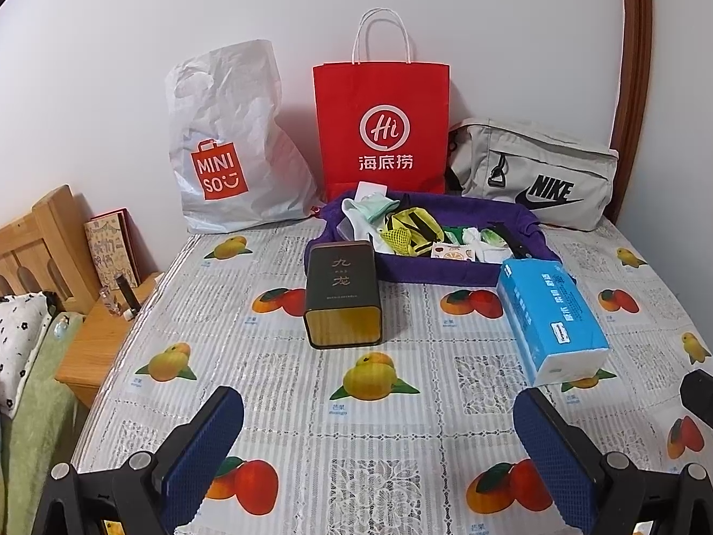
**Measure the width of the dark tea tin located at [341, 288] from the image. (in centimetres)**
roughly 7.7 centimetres

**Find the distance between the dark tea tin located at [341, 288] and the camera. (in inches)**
13.6 inches.

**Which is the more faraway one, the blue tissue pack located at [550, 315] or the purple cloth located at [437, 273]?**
That's the purple cloth.

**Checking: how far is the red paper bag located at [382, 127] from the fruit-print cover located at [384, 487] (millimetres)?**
They're about 524 millimetres apart.

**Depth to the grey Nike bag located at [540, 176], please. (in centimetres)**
About 52.3 centimetres.

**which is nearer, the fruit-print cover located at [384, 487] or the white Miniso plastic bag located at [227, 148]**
It's the fruit-print cover.

